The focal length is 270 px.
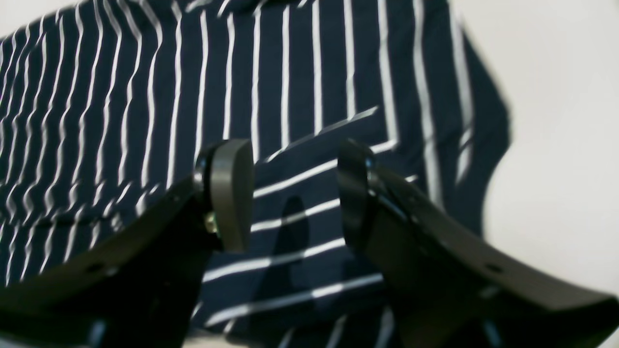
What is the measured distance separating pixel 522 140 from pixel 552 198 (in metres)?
0.039

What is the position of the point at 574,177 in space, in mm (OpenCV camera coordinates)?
(161, 2, 159)

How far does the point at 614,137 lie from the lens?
157 mm

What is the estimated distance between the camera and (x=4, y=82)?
0.302 metres

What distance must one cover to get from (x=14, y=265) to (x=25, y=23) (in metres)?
0.283

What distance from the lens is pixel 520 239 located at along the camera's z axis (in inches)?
6.34

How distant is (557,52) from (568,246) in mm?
124

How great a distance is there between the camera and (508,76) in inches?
6.91

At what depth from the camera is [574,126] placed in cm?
16.3

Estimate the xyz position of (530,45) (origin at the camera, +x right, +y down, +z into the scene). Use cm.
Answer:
(14.8, -8.7, 17.6)

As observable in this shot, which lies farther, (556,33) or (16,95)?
(16,95)

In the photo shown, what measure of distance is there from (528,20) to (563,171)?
105mm

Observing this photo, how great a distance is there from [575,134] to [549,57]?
5.4 centimetres

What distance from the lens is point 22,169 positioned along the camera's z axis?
0.886ft

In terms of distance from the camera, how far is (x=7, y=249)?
253 mm

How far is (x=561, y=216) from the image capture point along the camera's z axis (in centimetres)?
15.8

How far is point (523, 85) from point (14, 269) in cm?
45.6

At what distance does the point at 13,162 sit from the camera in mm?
276

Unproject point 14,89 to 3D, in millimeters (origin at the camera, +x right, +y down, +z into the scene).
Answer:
(-337, -97, 296)
